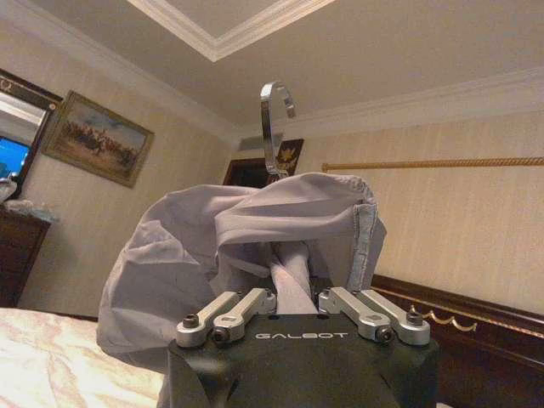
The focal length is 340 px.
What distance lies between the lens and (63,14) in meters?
2.735

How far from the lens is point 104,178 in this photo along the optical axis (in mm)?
3190

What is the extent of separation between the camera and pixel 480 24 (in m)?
1.696

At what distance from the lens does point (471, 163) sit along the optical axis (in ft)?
6.537

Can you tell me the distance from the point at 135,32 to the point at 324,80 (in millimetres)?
1577

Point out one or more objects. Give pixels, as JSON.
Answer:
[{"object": "hook", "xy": [266, 126]}, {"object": "bunched shirt", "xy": [171, 255]}]

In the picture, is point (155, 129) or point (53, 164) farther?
point (155, 129)

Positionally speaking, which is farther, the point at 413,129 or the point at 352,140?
the point at 352,140

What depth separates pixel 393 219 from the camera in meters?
2.242

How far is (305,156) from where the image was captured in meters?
3.091

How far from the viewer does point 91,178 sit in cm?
311.9

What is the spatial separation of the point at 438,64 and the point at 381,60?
34.6cm

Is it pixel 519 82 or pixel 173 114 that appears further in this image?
pixel 173 114

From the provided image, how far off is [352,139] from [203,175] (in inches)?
72.99

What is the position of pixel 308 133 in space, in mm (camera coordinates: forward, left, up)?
(3180, -333, 714)

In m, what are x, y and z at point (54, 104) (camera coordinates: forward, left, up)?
(2.856, 1.877, 0.888)

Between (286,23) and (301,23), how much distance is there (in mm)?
103

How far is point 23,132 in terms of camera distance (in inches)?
107.40
